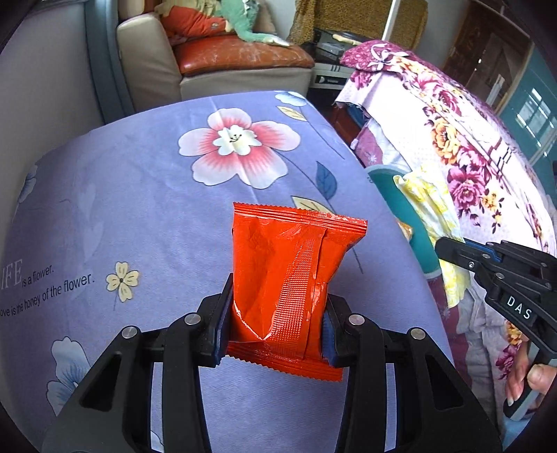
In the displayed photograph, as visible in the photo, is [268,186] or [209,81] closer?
[268,186]

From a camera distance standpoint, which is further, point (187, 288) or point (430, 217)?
point (187, 288)

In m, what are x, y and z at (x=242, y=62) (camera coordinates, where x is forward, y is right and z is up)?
(0.716, -0.130, 0.703)

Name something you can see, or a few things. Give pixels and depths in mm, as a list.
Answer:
- red snack wrapper [288,278]: 94 mm
- lilac sheet [146,208]: 209 mm

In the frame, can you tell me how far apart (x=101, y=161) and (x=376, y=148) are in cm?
74.4

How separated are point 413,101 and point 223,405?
28.12 inches

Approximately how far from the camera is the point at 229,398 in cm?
13.4

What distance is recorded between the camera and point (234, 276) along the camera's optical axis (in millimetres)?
103

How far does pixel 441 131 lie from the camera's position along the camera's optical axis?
37.5cm

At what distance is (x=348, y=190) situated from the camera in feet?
0.83

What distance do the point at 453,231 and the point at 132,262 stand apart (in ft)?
0.95

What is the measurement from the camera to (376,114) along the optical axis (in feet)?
1.79

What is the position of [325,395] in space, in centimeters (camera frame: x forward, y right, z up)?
(14.2, 4.7, -15.0)

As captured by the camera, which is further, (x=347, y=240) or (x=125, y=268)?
(x=125, y=268)

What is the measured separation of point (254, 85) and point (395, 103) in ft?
2.13

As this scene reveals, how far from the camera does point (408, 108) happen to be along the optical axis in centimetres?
44.0

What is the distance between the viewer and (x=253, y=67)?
74.7cm

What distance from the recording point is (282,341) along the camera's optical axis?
0.08 metres
